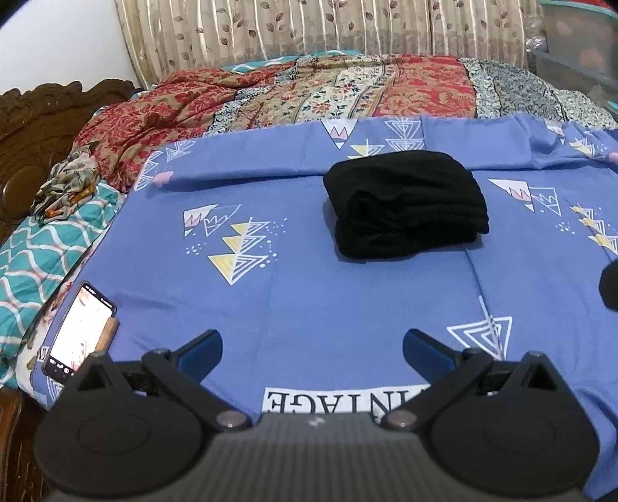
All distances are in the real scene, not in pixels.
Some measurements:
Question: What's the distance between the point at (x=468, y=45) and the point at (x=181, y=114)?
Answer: 48.8 inches

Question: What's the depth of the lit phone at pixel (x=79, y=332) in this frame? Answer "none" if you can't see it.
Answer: 11.8 inches

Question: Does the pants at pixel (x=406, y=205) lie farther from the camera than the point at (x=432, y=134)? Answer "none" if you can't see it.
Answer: no

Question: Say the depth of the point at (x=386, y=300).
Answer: 12.1 inches

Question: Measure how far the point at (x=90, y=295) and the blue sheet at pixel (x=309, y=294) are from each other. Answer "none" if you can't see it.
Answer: 12.9 inches

